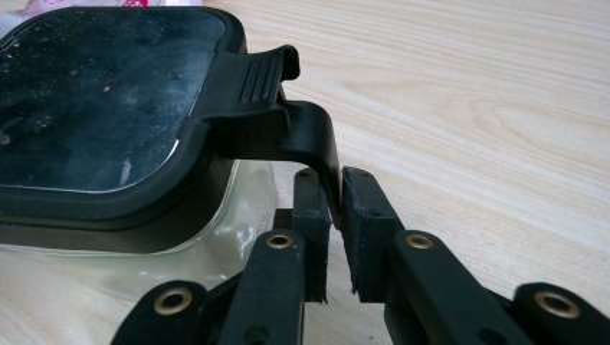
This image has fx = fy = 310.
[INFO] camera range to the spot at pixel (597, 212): 14.5 cm
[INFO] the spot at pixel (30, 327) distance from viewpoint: 13.0 cm
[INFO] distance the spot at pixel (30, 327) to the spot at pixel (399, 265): 15.5 cm
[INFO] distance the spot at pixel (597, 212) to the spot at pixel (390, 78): 12.8 cm
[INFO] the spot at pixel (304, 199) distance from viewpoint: 8.5 cm
